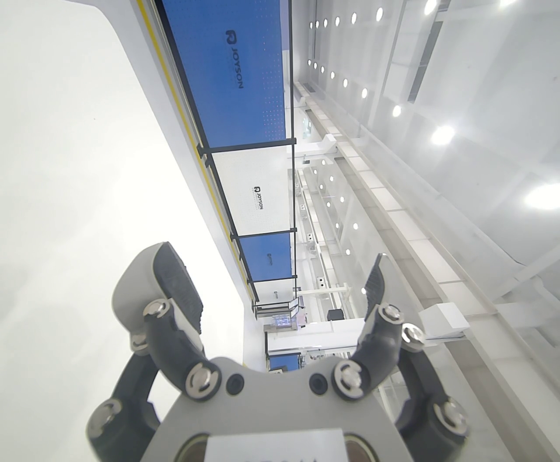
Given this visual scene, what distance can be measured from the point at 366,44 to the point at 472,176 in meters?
3.525

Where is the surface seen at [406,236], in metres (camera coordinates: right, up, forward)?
(2.174, 0.113, 3.297)

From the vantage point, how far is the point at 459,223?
271.3cm

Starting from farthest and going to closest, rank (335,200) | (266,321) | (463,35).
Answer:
(335,200) → (266,321) → (463,35)

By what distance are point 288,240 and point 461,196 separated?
2409 mm

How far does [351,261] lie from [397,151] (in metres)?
2.665

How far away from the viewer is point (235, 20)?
59.18 inches

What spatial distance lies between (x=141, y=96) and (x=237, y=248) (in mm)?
2792

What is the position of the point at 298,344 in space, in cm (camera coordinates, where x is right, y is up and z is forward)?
(43.9, -197.5, 386.0)

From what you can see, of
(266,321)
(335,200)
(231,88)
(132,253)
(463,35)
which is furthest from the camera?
(335,200)

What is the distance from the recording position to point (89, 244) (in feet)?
0.717

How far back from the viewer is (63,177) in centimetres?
19.3

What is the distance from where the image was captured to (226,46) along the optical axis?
1612mm

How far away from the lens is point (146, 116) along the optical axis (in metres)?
0.340

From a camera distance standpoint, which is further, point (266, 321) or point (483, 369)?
point (266, 321)

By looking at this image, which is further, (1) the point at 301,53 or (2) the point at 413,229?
(1) the point at 301,53

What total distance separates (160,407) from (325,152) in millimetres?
5698

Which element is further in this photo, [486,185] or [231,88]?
[486,185]

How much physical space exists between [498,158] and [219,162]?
308.1 cm

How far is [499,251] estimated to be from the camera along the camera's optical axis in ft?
7.428

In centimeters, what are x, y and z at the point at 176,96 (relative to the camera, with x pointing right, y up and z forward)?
(-90.7, 133.1, 177.6)

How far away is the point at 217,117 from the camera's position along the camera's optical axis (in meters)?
1.970

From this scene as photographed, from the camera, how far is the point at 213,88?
5.956 feet
